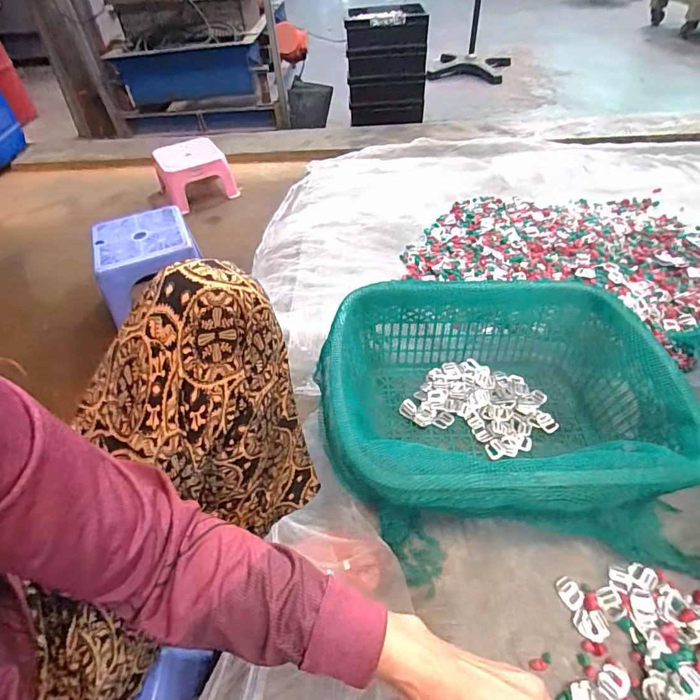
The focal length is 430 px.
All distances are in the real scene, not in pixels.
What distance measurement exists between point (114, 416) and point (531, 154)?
160.0 cm

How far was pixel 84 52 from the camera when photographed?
1.849 metres

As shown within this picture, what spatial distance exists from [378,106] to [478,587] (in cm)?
215.2

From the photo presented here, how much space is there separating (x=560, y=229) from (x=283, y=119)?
1749 millimetres

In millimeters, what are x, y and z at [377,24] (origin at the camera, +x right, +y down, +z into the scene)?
(136, -1610, 2025)

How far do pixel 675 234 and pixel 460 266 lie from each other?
593mm

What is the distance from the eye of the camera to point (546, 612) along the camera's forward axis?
0.561 meters

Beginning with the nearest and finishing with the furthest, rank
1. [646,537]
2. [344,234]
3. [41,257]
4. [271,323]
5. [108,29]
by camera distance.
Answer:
[271,323] → [646,537] → [344,234] → [41,257] → [108,29]

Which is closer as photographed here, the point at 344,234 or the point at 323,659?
the point at 323,659

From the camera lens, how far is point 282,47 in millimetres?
2299

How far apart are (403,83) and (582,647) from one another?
90.81 inches

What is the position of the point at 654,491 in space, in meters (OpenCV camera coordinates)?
(0.337, 0.155, 0.491)

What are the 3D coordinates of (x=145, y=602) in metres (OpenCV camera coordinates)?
(-0.138, 0.170, 0.307)

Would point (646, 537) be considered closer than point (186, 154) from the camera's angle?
Yes

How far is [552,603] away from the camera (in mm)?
566

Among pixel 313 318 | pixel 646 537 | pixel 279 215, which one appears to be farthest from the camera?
pixel 279 215

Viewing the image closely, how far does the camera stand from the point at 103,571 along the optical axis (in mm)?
274

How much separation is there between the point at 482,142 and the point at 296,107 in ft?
3.704

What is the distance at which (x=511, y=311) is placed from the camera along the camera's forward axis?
2.383ft

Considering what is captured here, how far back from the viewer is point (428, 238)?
1110 millimetres

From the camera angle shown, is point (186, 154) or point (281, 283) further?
point (186, 154)

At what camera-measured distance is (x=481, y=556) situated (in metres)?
0.592

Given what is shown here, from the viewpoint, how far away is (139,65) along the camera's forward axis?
1764mm
